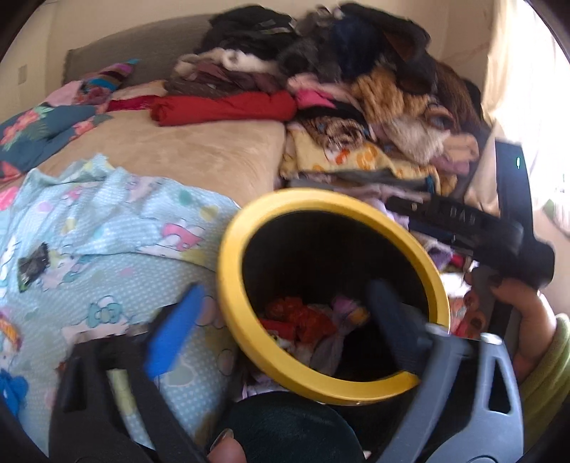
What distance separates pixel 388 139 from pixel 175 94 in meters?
0.81

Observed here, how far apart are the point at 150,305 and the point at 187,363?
0.07 metres

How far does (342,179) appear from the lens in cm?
83.0

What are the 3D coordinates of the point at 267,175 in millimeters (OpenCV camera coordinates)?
(-44, -132, 551)

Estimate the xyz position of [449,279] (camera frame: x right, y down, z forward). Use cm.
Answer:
(42.0, 13.4, 43.2)

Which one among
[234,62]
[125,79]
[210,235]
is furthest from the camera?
[125,79]

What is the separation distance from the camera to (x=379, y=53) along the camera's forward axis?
1.845 feet

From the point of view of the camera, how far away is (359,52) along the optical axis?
0.56 metres

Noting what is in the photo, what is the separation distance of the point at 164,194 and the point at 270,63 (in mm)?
753

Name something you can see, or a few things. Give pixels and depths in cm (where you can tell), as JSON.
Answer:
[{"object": "light blue cartoon-print blanket", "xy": [107, 221], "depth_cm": 21.1}, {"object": "small dark wrapper", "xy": [34, 265]}]

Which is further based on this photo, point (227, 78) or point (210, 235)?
point (227, 78)

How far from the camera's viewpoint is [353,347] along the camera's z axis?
12.49 inches

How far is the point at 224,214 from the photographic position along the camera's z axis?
291 millimetres

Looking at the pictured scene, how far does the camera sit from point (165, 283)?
0.20 meters

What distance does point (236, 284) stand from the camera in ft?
0.55

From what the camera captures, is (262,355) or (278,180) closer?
(262,355)

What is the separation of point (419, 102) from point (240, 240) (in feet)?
2.55

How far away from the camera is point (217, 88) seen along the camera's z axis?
0.69m
